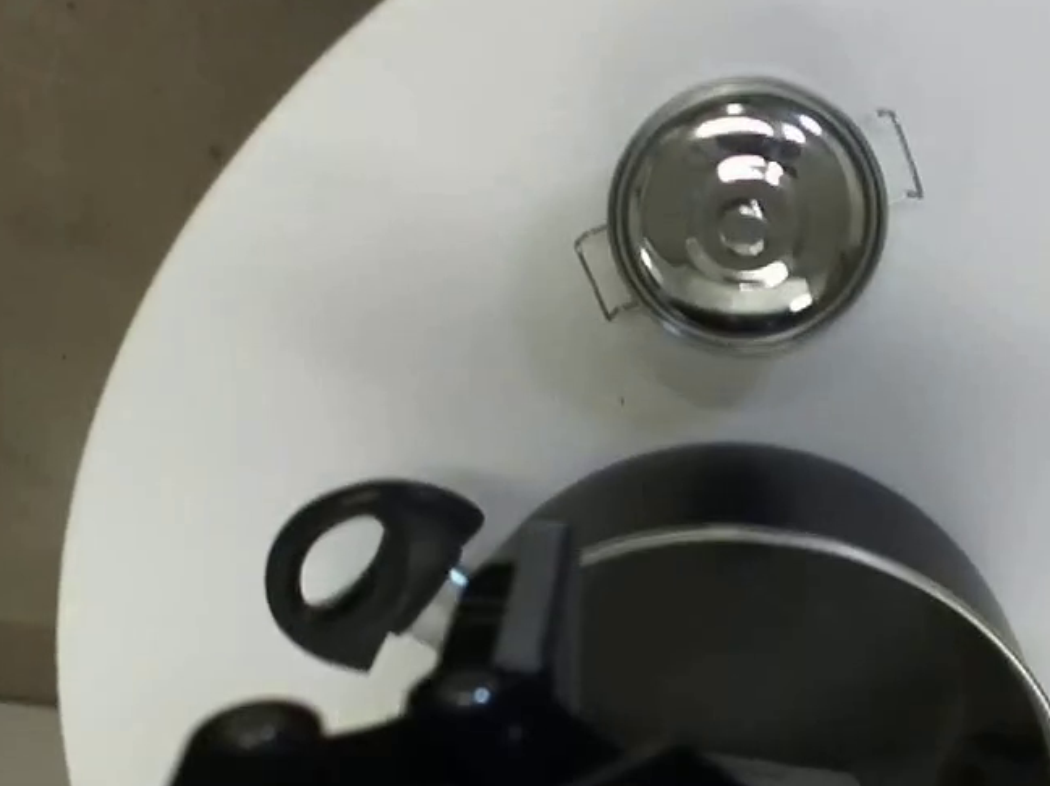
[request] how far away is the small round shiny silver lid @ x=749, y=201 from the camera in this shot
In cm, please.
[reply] about 41.1 cm
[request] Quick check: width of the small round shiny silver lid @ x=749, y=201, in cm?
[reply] about 9.7 cm
